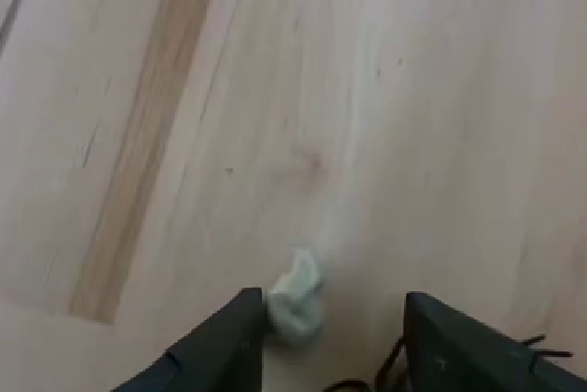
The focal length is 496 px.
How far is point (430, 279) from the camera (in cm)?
11.6
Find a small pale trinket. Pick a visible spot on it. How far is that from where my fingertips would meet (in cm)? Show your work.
Where the fingertips would meet: at (336, 313), depth: about 11.0 cm
Small pale trinket: at (298, 292), depth: about 11.3 cm
Ahead = object depth - fingertip depth = 11.3 - 11.0 = 0.3 cm
Right of the fingertips: about -0.8 cm
Down from the fingertips: about -0.4 cm
Straight-line distance = sqrt(ahead^2 + right^2 + down^2) = sqrt(0.3^2 + (-0.8)^2 + (-0.4)^2) = 0.9 cm
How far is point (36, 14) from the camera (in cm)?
11.8
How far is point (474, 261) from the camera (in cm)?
11.7
